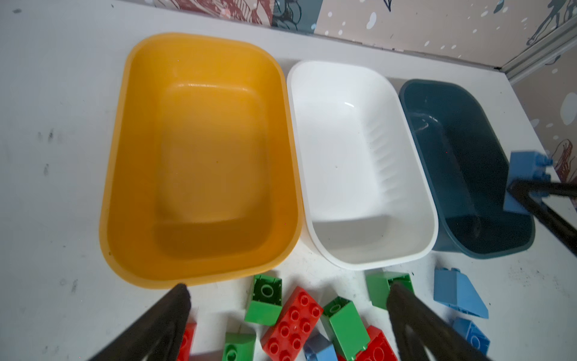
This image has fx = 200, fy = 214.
Suppose the arm on whichever side of the frame is closer handles the curved green brick at <379, 281>. Is that the right-side arm?
yes
If the gripper sweeps from the far right of the camera view to the far left, does it pass the curved green brick at <379, 281> after or before passing its current position?
before
